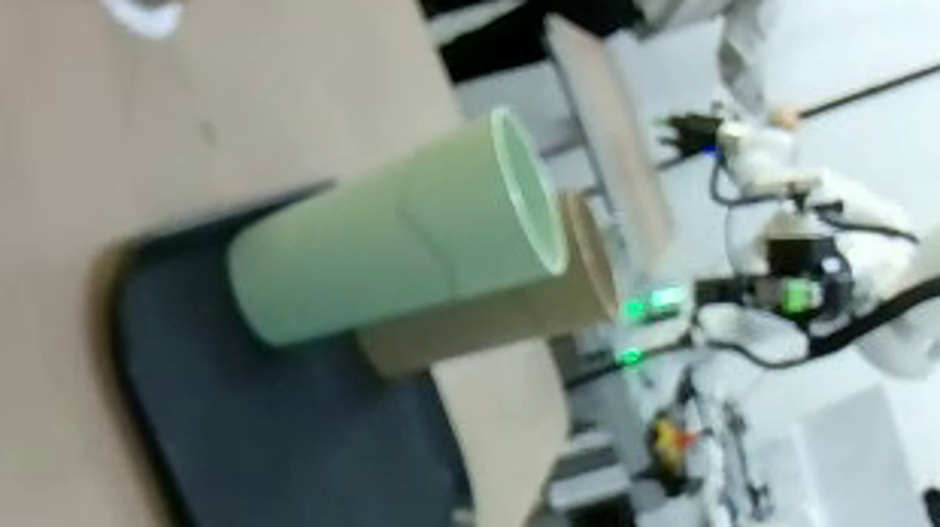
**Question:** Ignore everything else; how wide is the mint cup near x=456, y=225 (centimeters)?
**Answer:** about 7.2 centimeters

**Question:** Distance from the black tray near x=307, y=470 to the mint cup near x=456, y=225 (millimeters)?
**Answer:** about 159 millimeters

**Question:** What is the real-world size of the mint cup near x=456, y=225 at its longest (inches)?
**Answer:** about 6.8 inches

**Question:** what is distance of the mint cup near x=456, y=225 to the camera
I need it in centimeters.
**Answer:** about 51.4 centimeters

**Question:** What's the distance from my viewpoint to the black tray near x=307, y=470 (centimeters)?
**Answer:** about 58.3 centimeters

